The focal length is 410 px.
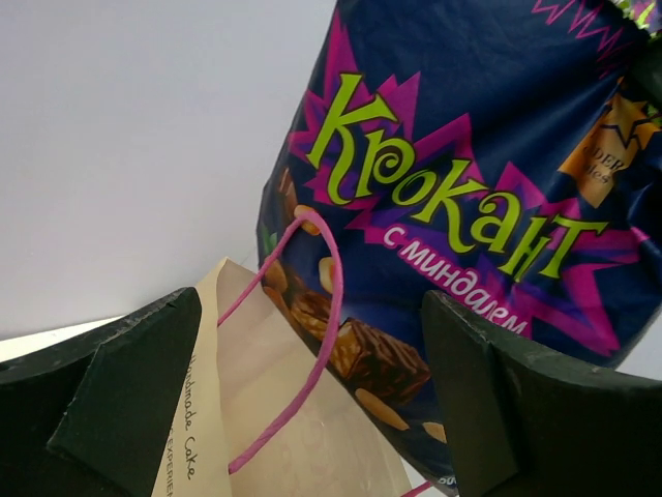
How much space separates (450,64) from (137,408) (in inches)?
5.44

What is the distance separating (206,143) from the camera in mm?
399

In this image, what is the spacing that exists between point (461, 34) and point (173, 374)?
0.467 ft

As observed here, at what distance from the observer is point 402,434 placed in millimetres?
167

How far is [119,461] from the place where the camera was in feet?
0.308

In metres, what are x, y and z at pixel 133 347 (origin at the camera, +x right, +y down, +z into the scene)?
(-0.047, 0.024, 0.101)

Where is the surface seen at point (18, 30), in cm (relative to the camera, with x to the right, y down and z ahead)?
(-17.1, -12.4, 22.5)

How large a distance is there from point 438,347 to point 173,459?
0.427 feet

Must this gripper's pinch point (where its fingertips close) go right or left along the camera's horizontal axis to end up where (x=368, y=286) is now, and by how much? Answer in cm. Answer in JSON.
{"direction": "right", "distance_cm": 2.3}

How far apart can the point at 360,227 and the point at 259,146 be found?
33.7 centimetres

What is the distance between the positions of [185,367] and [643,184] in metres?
0.162

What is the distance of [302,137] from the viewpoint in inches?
6.06

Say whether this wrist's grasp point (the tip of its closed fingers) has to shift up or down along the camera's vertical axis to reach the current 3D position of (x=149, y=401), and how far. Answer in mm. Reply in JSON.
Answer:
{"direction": "down", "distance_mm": 23}

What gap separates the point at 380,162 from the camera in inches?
5.74

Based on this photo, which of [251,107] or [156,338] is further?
[251,107]

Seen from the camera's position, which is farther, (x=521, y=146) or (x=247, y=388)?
(x=247, y=388)

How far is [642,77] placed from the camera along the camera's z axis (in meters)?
0.124

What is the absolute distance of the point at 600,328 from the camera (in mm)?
138

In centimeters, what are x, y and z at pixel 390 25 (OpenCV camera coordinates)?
(2.2, -7.6, 13.4)

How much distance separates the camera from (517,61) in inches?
5.04

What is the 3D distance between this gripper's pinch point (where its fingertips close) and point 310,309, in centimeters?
2.1

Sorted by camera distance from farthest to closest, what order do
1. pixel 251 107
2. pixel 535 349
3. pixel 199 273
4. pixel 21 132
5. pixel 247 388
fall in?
pixel 199 273 > pixel 251 107 > pixel 247 388 > pixel 21 132 > pixel 535 349

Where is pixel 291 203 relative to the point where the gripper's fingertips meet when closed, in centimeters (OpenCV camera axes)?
(-0.8, -3.6, 1.4)

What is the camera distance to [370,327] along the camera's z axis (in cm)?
15.7

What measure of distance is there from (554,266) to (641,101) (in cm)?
5.8

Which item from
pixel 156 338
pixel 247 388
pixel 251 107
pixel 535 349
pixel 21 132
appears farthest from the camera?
pixel 251 107

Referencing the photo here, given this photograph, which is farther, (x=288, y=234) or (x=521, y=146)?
(x=288, y=234)
